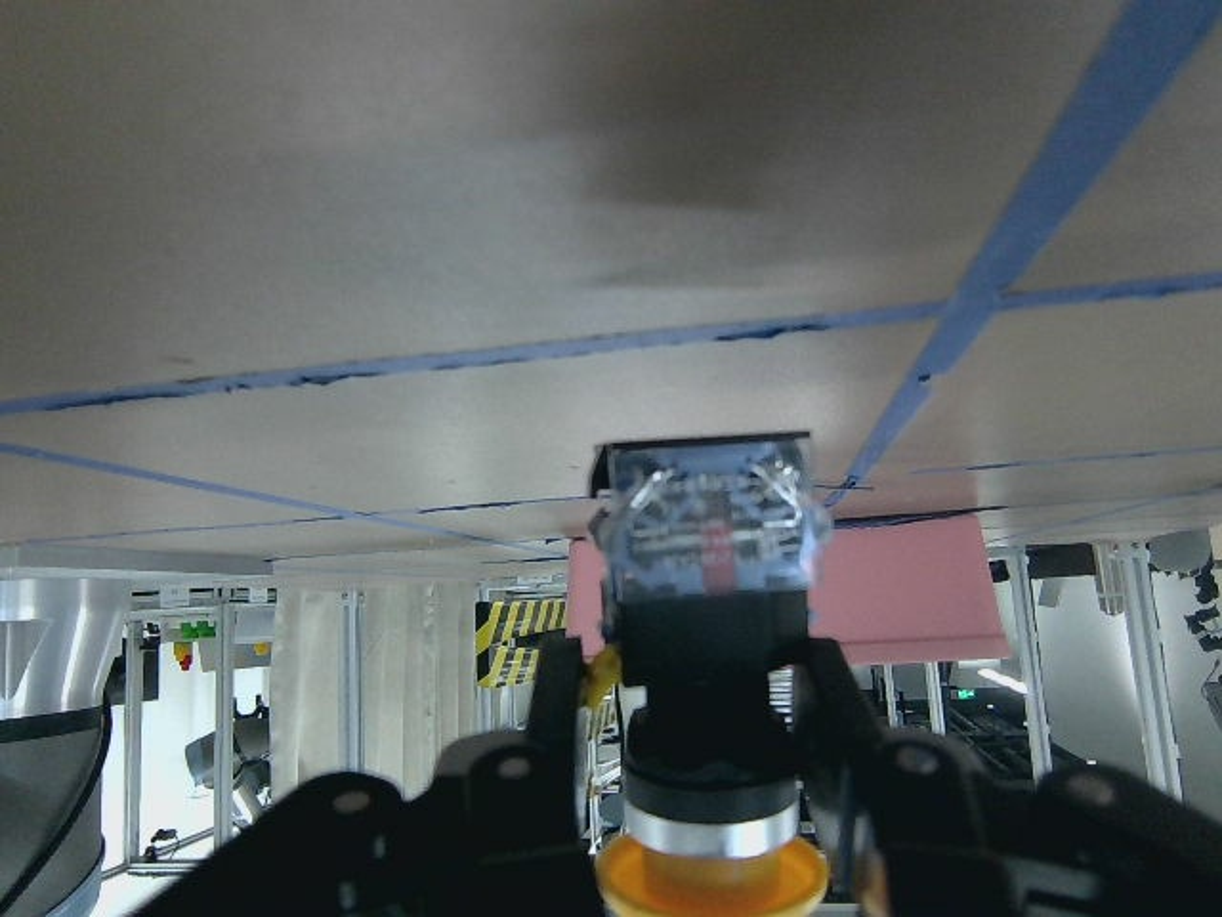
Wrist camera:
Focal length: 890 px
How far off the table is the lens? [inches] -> It's 2.0 inches up.
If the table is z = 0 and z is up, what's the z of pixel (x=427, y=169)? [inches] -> Its height is 0.0 inches.
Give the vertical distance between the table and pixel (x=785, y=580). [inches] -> Its height is 1.9 inches.
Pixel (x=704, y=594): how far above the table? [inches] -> It's 2.0 inches up.
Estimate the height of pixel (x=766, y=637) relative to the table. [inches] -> Its height is 2.3 inches.
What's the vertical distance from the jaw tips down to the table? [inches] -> The tips are 2.5 inches up.
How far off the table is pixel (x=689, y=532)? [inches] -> Its height is 1.6 inches.
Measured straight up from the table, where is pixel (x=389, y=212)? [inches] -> Its height is 0.0 inches.
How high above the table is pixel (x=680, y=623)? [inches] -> Its height is 2.1 inches.
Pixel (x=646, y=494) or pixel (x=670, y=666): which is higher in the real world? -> It's pixel (x=670, y=666).
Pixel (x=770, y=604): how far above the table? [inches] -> Its height is 2.1 inches.
